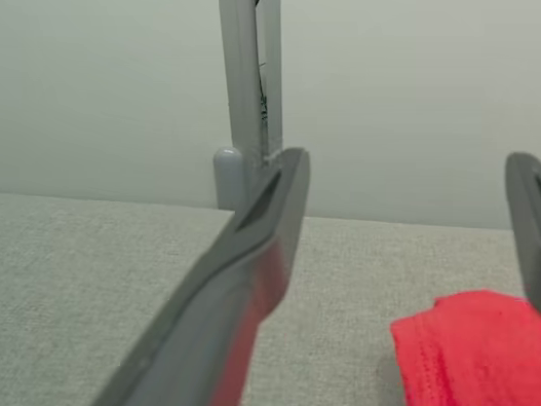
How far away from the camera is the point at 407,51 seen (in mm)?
537

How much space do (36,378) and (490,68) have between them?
48.4 cm

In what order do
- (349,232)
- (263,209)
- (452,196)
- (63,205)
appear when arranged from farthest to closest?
(452,196), (63,205), (349,232), (263,209)

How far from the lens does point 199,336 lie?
0.073 m

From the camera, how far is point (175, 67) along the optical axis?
2.032 ft

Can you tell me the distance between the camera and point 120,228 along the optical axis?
0.389m

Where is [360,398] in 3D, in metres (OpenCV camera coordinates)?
(0.045, 0.096, 0.259)

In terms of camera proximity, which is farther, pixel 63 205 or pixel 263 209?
pixel 63 205

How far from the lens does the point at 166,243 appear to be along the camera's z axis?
370mm

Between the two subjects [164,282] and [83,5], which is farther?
[83,5]

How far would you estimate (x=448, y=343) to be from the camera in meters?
0.219

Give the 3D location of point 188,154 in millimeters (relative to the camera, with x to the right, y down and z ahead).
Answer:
(-101, -64, 693)

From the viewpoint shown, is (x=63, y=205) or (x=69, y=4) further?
(x=69, y=4)

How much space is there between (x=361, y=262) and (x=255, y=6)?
35.1 centimetres

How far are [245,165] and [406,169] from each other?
8.13 inches

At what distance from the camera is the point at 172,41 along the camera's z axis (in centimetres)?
60.0

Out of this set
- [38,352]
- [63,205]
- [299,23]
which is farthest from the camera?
[299,23]

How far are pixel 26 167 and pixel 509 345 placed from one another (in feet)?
2.288

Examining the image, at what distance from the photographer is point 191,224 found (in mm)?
392

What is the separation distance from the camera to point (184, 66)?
2.018ft

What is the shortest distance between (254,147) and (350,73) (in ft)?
0.551

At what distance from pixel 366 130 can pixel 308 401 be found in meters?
0.409

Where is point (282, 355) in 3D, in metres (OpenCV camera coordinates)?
(0.008, 0.079, 0.285)
